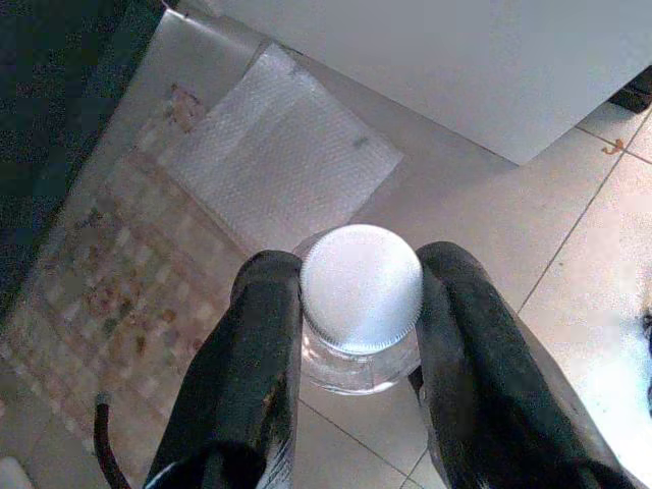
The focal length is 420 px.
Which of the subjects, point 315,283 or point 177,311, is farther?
point 177,311

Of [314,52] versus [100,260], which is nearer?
[314,52]

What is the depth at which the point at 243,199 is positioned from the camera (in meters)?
0.69

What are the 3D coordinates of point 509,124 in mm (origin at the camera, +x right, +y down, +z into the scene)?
(216, -144, 496)

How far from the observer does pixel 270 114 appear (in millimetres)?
685

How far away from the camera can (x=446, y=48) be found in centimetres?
40.5

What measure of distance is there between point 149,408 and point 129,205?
0.37 meters

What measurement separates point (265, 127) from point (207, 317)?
339mm

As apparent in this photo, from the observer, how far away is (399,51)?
0.47m

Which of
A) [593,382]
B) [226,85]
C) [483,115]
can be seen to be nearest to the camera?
[483,115]

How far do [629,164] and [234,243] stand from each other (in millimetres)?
613

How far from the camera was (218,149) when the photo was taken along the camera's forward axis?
2.309 ft

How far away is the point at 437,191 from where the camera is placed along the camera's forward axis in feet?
2.08

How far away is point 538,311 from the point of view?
1.983ft

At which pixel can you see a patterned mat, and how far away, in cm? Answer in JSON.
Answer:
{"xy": [111, 274], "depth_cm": 75.2}

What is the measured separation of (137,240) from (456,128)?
0.58 metres

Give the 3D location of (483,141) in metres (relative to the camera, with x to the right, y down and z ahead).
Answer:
(0.222, -0.150, 0.599)

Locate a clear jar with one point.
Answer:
(351,362)

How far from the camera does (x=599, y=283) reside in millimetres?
589
